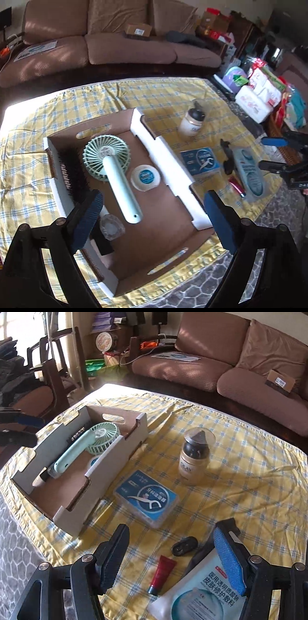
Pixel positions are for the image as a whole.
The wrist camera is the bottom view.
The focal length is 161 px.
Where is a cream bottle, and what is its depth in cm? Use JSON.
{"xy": [195, 459], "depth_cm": 23.3}
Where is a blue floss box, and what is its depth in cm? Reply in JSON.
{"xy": [147, 497], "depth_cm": 23.0}
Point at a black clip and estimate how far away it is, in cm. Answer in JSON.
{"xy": [185, 545], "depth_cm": 21.5}
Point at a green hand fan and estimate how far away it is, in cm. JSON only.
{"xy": [84, 444], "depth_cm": 26.3}
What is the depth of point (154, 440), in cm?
34.3
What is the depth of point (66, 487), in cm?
25.8
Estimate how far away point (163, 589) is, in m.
0.183
